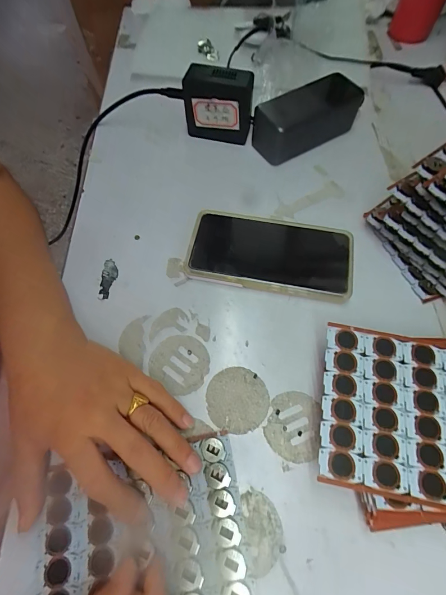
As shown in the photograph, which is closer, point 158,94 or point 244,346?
point 244,346

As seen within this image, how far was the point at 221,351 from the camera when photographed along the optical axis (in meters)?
0.29

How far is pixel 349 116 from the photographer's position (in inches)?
15.48

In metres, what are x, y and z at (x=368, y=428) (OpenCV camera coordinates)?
(0.105, 0.095, 0.229)

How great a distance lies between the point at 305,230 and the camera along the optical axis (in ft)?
1.10

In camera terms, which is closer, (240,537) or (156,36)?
(240,537)

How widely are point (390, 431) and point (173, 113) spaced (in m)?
0.41

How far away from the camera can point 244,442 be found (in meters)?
0.26

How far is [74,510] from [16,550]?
4.5 cm

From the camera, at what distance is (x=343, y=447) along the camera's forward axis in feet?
0.73

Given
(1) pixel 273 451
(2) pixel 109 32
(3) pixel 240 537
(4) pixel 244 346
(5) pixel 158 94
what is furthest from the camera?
(2) pixel 109 32

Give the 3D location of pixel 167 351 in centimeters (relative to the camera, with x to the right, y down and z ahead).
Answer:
(-5.1, 5.0, 29.1)

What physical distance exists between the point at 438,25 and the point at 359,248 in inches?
19.58

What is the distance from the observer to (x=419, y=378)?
0.24 metres

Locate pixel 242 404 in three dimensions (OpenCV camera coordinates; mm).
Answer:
(17, 92, 272)

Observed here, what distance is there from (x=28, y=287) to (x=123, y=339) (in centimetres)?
9.1

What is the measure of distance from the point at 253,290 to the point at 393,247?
15.8 centimetres

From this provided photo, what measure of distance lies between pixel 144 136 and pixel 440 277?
391mm

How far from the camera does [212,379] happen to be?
28.1 centimetres

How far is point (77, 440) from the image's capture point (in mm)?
221

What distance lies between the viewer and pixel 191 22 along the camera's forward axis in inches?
20.44

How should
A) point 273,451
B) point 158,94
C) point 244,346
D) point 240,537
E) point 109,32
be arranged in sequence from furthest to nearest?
point 109,32
point 158,94
point 244,346
point 273,451
point 240,537

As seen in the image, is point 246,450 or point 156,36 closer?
point 246,450
